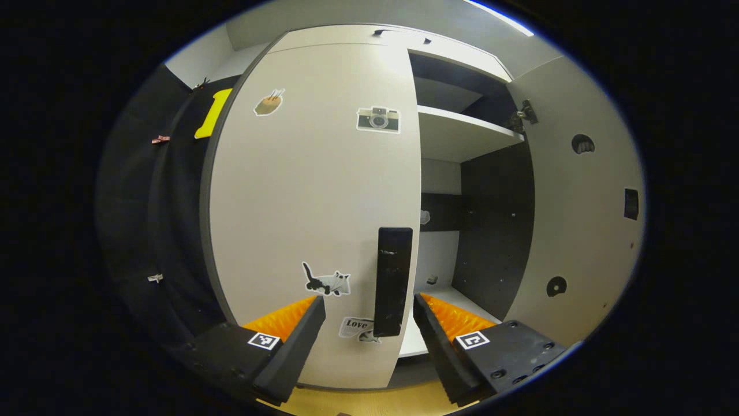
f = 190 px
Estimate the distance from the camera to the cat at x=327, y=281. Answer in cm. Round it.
Roughly 18 cm
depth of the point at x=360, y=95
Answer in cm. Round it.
Roughly 18 cm
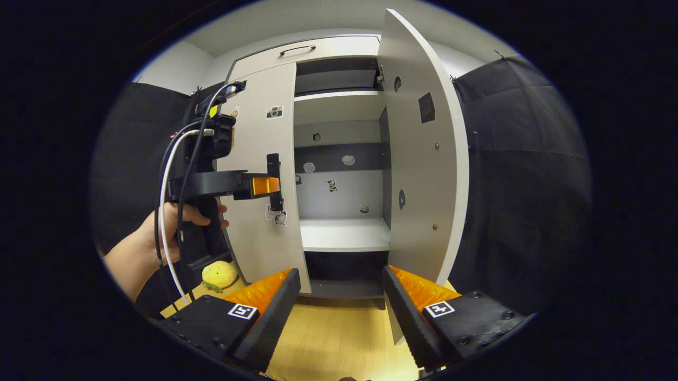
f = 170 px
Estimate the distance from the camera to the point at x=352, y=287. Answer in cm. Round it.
Roughly 45 cm
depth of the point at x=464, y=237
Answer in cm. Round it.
Roughly 80 cm
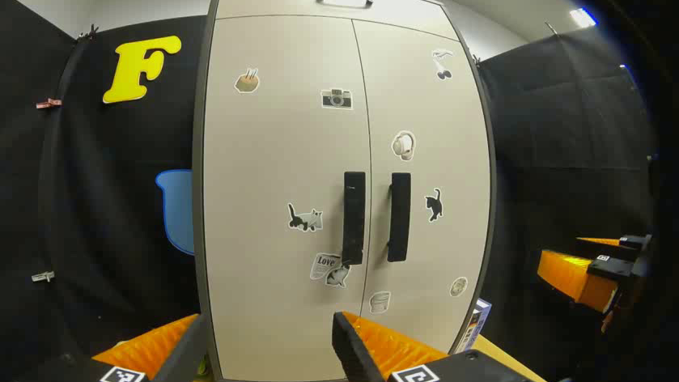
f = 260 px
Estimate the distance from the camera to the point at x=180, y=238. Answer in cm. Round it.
Roughly 66 cm
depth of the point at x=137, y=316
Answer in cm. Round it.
Roughly 60 cm
